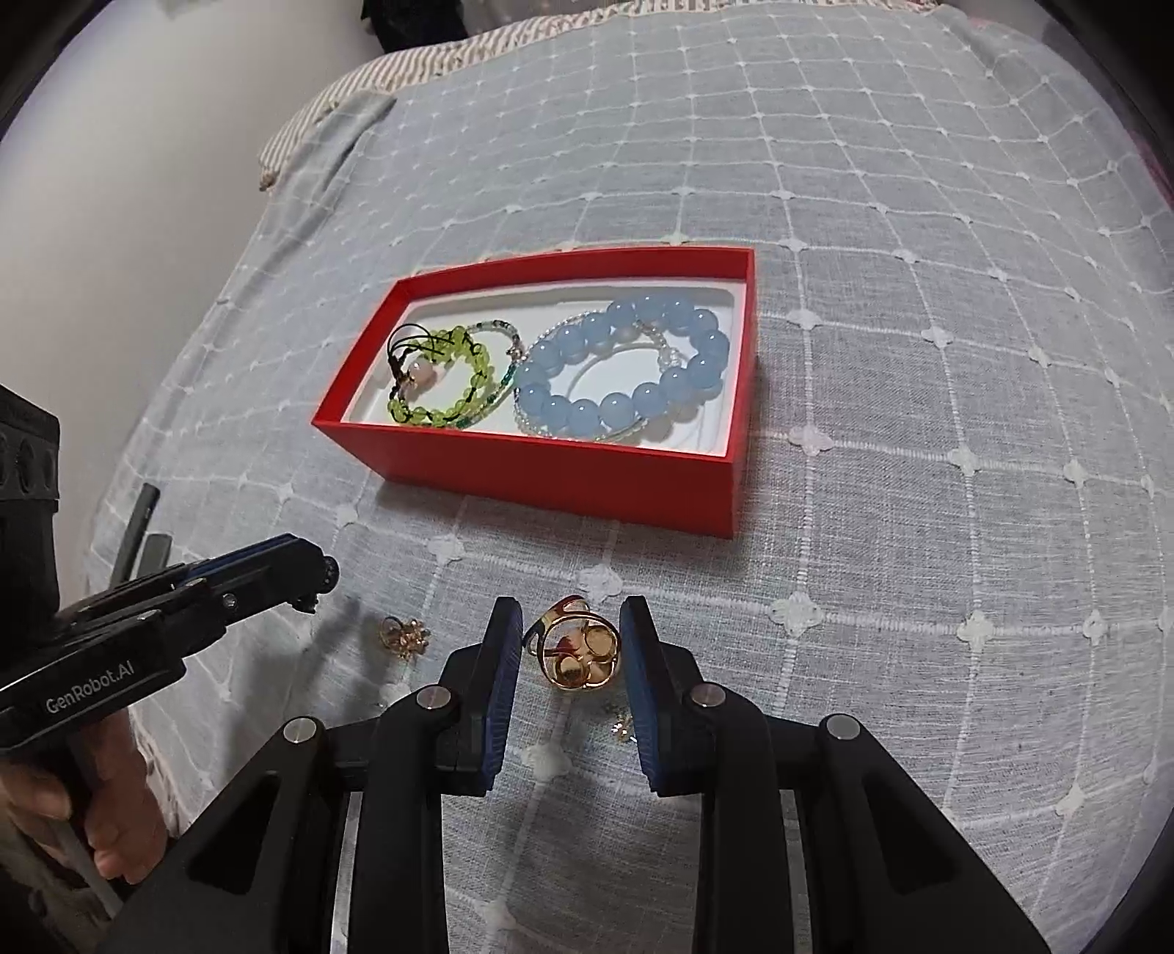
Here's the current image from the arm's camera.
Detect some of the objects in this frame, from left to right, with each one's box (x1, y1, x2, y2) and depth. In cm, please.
red box: [313, 247, 756, 537], 13.4 cm
gold flower jewelry: [379, 616, 431, 662], 18.0 cm
light blue bead bracelet: [515, 292, 730, 442], 15.3 cm
gold flower jewelry: [523, 594, 621, 691], 13.0 cm

